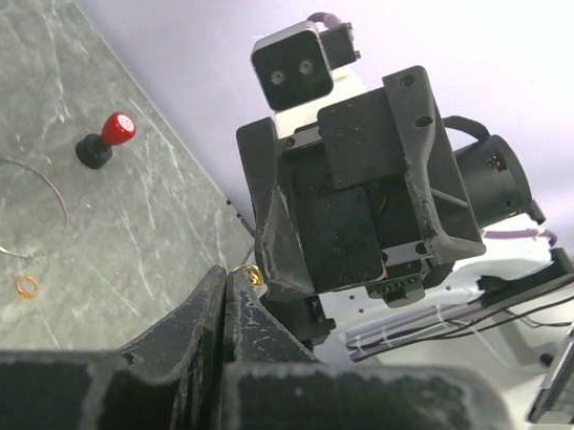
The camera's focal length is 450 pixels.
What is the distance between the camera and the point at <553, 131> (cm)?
66.7
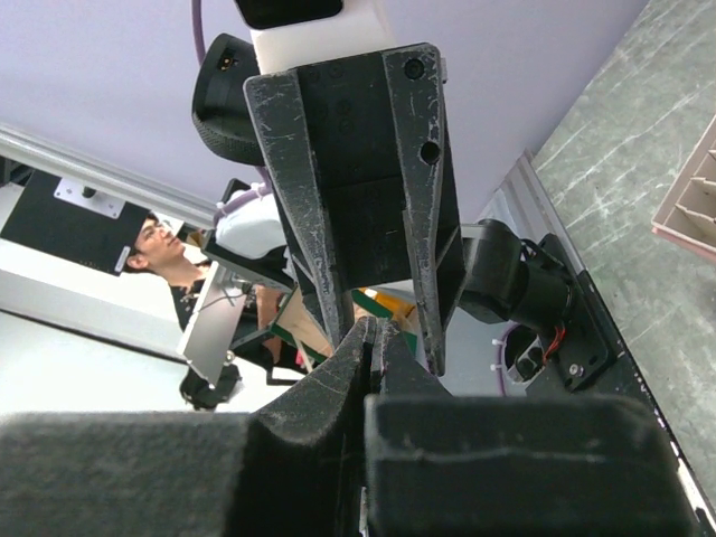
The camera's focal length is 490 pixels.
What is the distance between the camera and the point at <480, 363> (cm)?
61.9
